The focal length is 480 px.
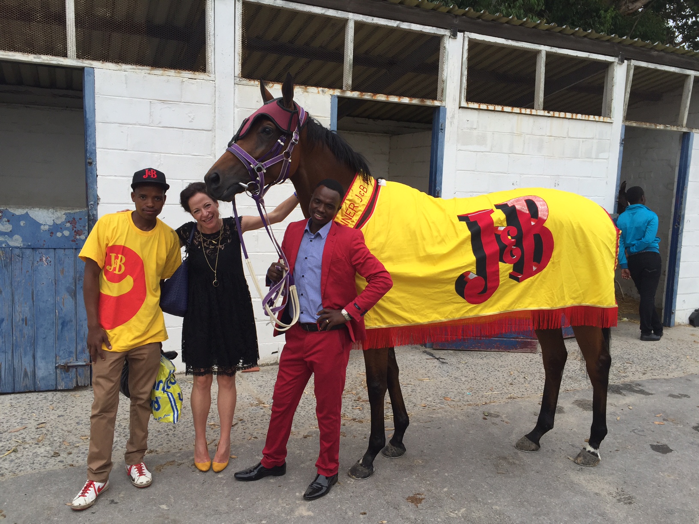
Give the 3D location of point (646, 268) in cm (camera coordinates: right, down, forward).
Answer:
(365, 8, 595)

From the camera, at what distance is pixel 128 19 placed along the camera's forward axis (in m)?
4.66

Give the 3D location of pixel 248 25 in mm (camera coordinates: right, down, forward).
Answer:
(-1046, -2454, 5023)

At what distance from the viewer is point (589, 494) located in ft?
8.67

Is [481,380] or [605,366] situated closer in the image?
[605,366]

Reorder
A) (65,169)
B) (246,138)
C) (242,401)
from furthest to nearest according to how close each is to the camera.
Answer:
(65,169) → (242,401) → (246,138)

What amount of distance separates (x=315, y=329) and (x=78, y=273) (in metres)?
2.49

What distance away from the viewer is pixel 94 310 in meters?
2.39

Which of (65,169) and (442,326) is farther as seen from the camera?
(65,169)

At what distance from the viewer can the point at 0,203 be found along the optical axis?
6.69 meters

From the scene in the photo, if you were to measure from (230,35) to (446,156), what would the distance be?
241cm

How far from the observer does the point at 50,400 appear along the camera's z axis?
3734 millimetres

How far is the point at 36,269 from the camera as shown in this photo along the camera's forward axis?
3.79m

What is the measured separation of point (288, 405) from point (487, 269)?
4.56 ft

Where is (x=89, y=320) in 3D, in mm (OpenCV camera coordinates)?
(-1274, 288, 2371)

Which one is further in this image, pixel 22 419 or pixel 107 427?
pixel 22 419

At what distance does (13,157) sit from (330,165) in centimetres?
635

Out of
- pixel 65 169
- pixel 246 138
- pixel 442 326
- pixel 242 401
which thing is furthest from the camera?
pixel 65 169

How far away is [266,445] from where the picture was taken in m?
2.68

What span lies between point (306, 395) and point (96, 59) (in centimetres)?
422

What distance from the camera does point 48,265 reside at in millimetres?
3822

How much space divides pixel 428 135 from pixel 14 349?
21.4 feet

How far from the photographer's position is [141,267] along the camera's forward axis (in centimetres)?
251
